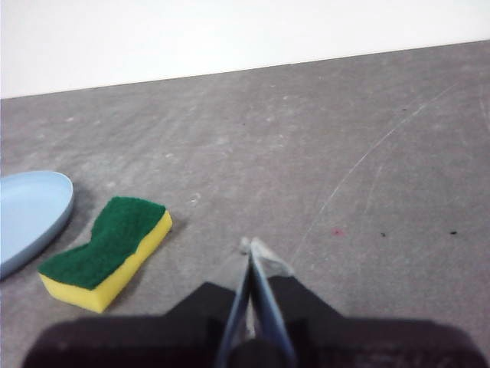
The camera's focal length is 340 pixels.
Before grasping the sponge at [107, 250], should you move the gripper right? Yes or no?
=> no
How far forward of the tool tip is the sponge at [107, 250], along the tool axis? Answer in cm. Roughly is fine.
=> 13 cm
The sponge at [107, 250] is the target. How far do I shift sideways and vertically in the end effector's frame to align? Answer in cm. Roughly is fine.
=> 12 cm left, 8 cm down
